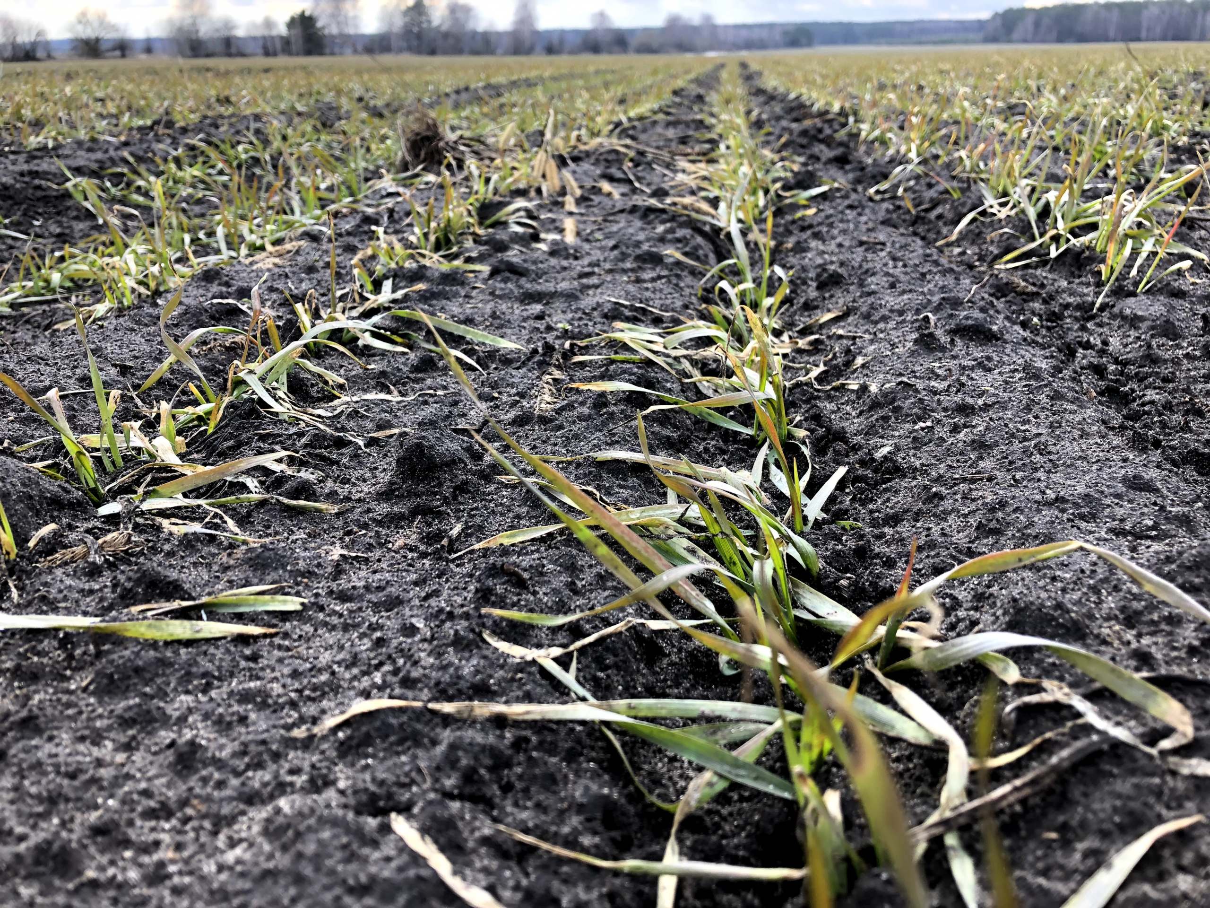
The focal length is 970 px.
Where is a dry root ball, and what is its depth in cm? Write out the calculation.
Position in the image: (430, 143)
Opposite edges: (400, 133), (472, 156)
Size in pixels = sqrt((472 - 400)**2 + (156 - 133)**2) = 76 px
Physical size ~ 5.0 cm
Distance = focal length * physical size / size in pixels = 970 * 5.0 / 76 = 63.8 cm
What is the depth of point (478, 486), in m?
0.29
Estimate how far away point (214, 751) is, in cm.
23.0
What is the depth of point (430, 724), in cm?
23.4
